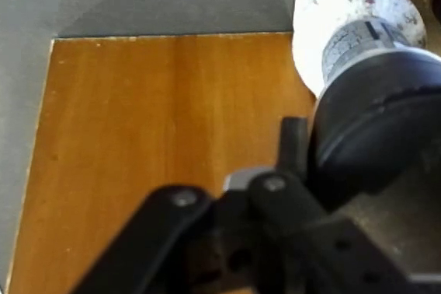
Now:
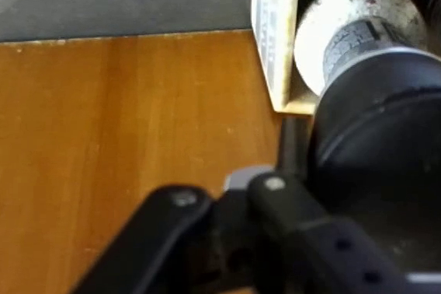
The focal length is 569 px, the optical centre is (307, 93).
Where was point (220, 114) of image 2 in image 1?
[272, 104]
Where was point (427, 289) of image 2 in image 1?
on the gripper
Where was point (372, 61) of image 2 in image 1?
moved
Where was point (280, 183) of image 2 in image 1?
on the gripper
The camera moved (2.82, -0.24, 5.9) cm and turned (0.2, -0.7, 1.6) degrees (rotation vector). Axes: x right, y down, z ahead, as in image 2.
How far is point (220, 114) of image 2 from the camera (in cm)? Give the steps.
In image 1: (272, 104)
Lens distortion: small
With the camera's turn undone = (272, 104) rotated by (-0.2, 0.7, -1.6) degrees = (279, 107)
Parallax in x = 279 − 220 = 59 px
Pixels from centre = 279 − 307 = -28 px
Depth = (focal length × move right − pixels from centre × move ahead) / parallax = (569 × 2.82 − (-28) × 5.9) / 59 = (1604.58 − (-165.2)) / 59 = 1769.78 / 59 = 30.0 cm
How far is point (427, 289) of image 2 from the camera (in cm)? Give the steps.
In image 1: it moves with the camera, so can't triangulate
Estimated depth ≈ 9.1 cm
